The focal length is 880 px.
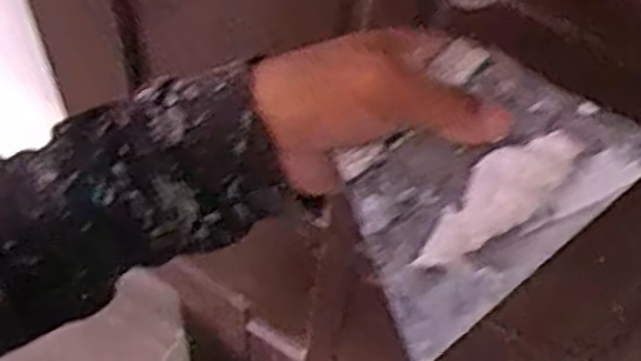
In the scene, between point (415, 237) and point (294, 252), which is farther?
point (294, 252)

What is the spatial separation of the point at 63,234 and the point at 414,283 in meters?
0.162

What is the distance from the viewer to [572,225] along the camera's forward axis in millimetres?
389

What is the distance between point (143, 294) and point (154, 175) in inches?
41.78

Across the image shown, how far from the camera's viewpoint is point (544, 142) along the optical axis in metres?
0.395

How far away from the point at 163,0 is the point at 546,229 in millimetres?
993

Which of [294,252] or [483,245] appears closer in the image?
[483,245]

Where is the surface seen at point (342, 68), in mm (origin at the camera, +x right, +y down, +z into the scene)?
(9, -49, 381)

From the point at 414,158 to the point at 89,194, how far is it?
151mm

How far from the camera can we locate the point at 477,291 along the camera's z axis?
0.384m

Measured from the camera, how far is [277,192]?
1.379 ft

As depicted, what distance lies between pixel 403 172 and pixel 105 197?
13.8 centimetres

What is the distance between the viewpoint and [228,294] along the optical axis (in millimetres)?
1391

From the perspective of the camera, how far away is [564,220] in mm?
389

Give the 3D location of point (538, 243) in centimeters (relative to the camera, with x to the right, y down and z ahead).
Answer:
(9.7, 2.8, 38.8)

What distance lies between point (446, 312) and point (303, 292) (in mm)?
983

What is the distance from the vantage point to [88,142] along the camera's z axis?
409mm

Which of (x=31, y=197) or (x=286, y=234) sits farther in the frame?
(x=286, y=234)

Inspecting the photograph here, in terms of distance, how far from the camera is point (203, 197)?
0.408m

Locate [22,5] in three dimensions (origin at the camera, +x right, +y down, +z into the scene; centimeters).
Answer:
(-53.8, -31.6, 158.3)

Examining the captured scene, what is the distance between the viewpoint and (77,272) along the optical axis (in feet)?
1.369
